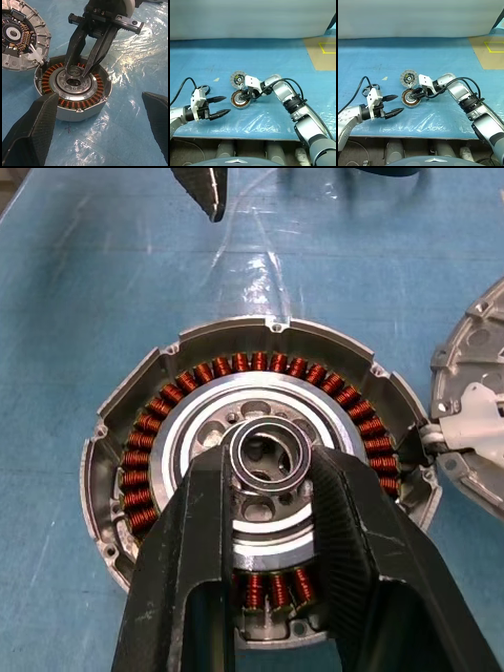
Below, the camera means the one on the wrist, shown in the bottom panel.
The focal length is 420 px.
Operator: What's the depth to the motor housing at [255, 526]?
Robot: 9.9 cm, roughly.
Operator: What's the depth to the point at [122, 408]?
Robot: 12.1 cm, roughly.
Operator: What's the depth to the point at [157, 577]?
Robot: 6.0 cm, roughly.
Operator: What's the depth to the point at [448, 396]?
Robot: 11.6 cm, roughly.
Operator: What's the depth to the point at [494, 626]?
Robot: 12.5 cm, roughly.
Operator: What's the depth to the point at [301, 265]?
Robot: 20.1 cm, roughly.
